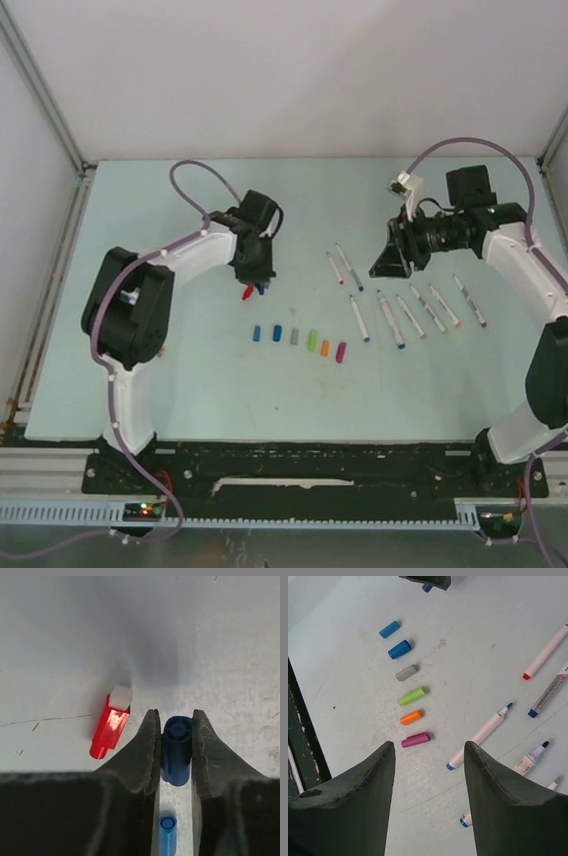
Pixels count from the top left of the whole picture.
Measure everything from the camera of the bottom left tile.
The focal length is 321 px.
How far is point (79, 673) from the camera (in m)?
0.15
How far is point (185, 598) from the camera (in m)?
0.14
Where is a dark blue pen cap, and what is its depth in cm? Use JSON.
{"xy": [176, 748], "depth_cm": 12.2}
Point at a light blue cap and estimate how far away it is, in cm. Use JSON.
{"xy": [167, 833], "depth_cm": 20.3}
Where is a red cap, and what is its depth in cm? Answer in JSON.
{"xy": [110, 722], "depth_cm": 15.1}
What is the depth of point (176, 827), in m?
0.21
